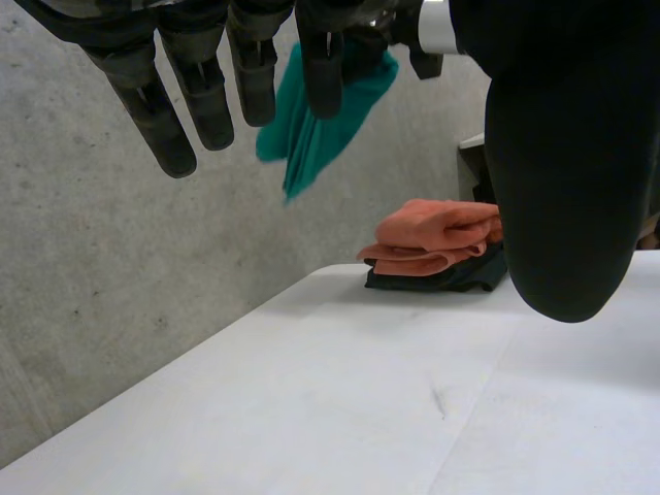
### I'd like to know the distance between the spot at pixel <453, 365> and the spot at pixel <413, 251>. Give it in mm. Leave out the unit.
250

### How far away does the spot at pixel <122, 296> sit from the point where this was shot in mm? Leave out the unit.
672

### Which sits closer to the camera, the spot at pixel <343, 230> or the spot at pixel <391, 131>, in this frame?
spot at pixel <343, 230>

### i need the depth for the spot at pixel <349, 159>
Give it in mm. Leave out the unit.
1154

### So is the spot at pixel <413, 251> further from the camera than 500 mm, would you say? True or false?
True

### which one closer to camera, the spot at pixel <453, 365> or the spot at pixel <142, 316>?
spot at pixel <453, 365>

